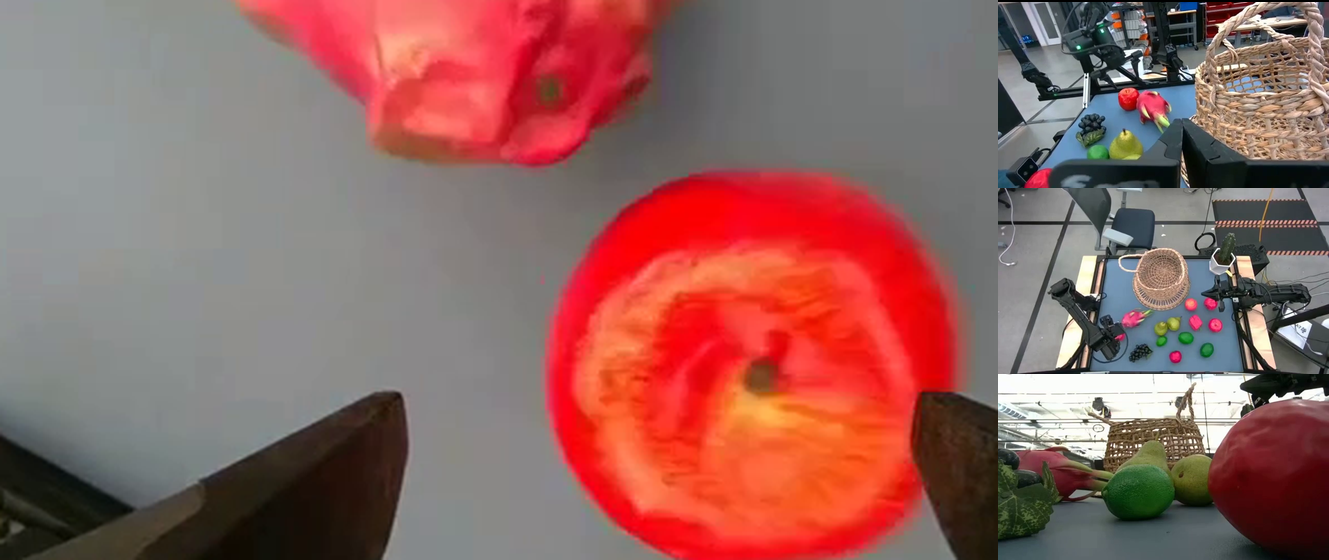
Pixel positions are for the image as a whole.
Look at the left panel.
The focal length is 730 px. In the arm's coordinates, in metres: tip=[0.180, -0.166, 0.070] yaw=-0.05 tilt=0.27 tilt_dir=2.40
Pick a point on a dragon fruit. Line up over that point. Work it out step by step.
Dragon fruit: at (467, 3)
Where the gripper would land: (665, 391)
Offset right in the picture ~ -0.030 m
Offset up in the picture ~ 0.064 m
Picture right, in the arm's axes = (cos(yaw), sin(yaw)) = (cos(-0.05), sin(-0.05)) = (0.999, -0.050)
Picture up, in the arm's axes = (-sin(yaw), cos(yaw)) = (0.050, 0.999)
Move = offset right * picture right + offset up * picture up = -0.030 * (0.999, -0.050) + 0.064 * (0.050, 0.999) = (-0.027, 0.065) m
New position = tip + move = (0.180, -0.166) + (-0.027, 0.065) = (0.153, -0.101) m
Distance to move = sqrt((-0.027)**2 + 0.065**2) = 0.070 m
Lined up before moving (within 0.02 m)? 0.070 >= 0.02, so no
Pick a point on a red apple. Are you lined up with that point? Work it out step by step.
Red apple: at (747, 365)
Where the gripper would land: (665, 391)
Offset right in the picture ~ 0.014 m
Offset up in the picture ~ 0.006 m
Picture right, in the arm's axes = (cos(yaw), sin(yaw)) = (cos(-0.05), sin(-0.05)) = (0.999, -0.050)
Picture up, in the arm's axes = (-sin(yaw), cos(yaw)) = (0.050, 0.999)
Move = offset right * picture right + offset up * picture up = 0.014 * (0.999, -0.050) + 0.006 * (0.050, 0.999) = (0.014, 0.005) m
New position = tip + move = (0.180, -0.166) + (0.014, 0.005) = (0.194, -0.161) m
Distance to move = sqrt(0.014**2 + 0.005**2) = 0.015 m
Lined up (within 0.02 m)? 0.015 < 0.02, so yes
